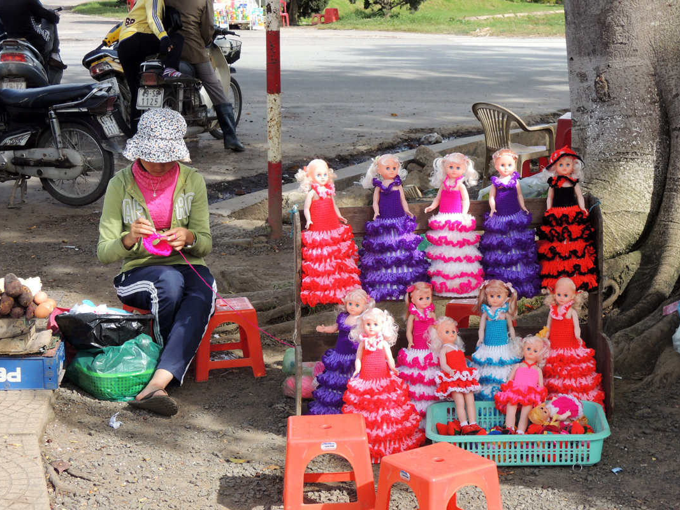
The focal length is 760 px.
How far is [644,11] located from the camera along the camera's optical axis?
4364 mm

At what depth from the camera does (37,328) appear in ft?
12.9

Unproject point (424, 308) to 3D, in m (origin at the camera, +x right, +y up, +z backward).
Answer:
(0.40, -0.26, -3.63)

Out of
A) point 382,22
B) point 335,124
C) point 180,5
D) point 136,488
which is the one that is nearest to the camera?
point 136,488

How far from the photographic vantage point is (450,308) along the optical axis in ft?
14.9

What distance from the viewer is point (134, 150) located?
3966 mm

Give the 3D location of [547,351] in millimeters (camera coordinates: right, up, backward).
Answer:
(974, -453, -3578)

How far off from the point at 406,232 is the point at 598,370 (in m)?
1.19

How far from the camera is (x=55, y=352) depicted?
151 inches

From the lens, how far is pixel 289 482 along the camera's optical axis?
2.94 m

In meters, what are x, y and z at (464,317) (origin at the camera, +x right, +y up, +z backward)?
(0.73, -0.37, -4.50)

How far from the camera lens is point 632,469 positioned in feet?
10.9

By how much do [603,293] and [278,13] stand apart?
3.29 meters

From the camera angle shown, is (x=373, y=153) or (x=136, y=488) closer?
(x=136, y=488)

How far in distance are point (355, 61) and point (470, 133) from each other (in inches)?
327

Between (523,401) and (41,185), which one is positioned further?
(41,185)

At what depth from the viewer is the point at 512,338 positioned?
3623mm

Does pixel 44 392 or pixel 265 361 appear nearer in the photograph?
pixel 44 392

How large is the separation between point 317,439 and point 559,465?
45.5 inches

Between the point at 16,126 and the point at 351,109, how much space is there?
5.86 m

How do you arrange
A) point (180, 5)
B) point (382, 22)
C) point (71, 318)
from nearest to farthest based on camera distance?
point (71, 318)
point (180, 5)
point (382, 22)

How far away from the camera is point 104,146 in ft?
22.5

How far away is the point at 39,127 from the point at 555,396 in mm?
5370
